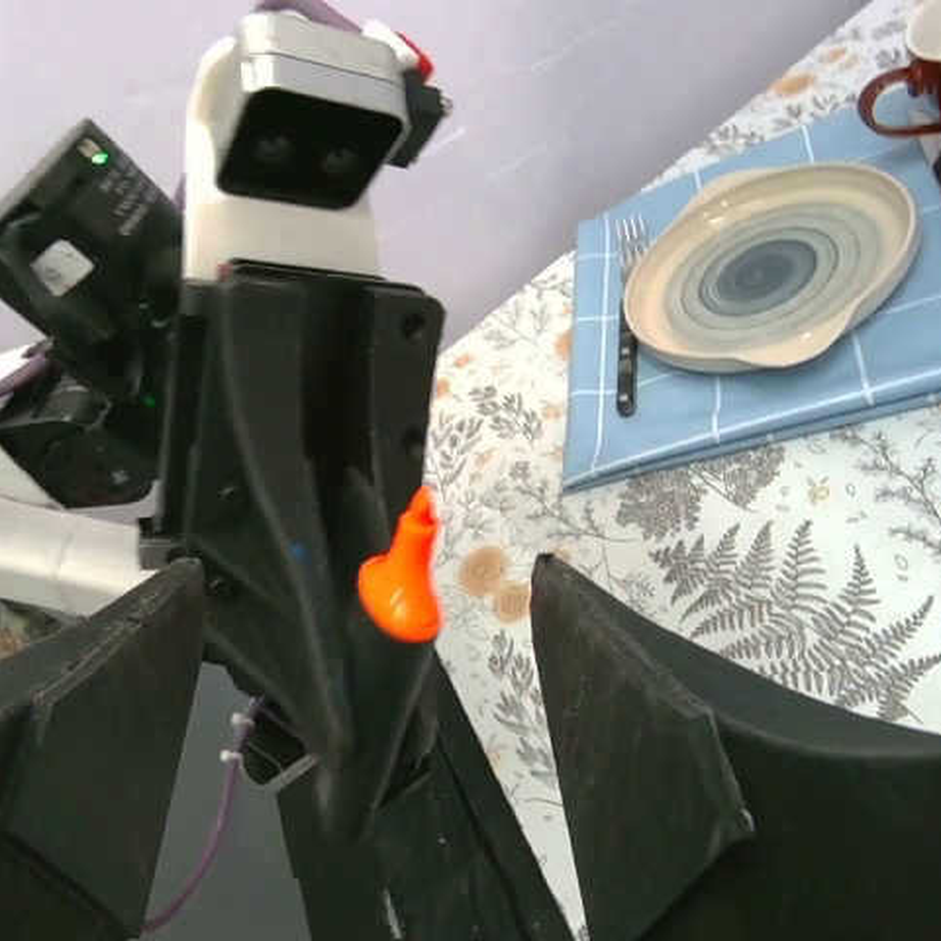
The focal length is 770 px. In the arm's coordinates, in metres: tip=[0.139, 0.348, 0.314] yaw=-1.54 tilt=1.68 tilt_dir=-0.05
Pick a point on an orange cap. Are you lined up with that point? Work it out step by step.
Orange cap: at (395, 583)
Going straight down, the gripper lands at: (406, 613)
Error right in the picture ≈ -0.001 m
Error up in the picture ≈ 0.006 m
Picture right, in the arm's axes = (cos(yaw), sin(yaw)) = (cos(-1.54), sin(-1.54)) = (0.031, -1.000)
Picture up, in the arm's axes = (-sin(yaw), cos(yaw)) = (1.000, 0.031)
Move = error right · picture right + error up · picture up = -0.001 · (0.031, -1.000) + 0.006 · (1.000, 0.031) = (0.006, 0.001) m
Goal = tip + move = (0.139, 0.348) + (0.006, 0.001) = (0.145, 0.349) m
Length of the move = √(0.006² + 0.001²) = 0.006 m
Lined up (within 0.02 m)? 0.006 < 0.02, so yes
